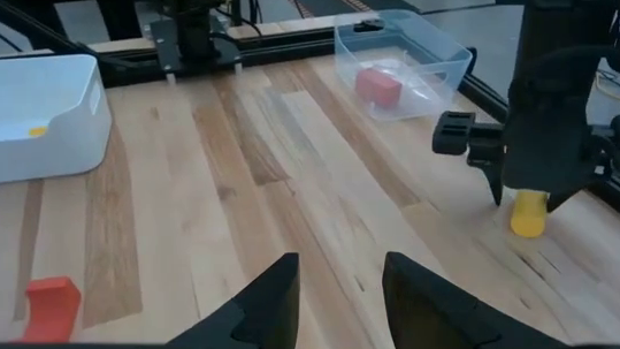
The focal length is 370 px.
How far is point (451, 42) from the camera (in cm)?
52.9
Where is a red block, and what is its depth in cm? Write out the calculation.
Location: (377, 88)
Edge pixels: (373, 101), (383, 73)
Span in the image = sqrt((383 - 373)^2 + (101 - 73)^2) = 30 px
Real span: about 3.8 cm
Depth = focal length * real span / span in the image = 370 * 3.8 / 30 = 46.9 cm
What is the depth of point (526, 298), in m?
0.324
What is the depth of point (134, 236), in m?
0.362
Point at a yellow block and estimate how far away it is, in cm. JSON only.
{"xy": [530, 211], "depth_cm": 36.8}
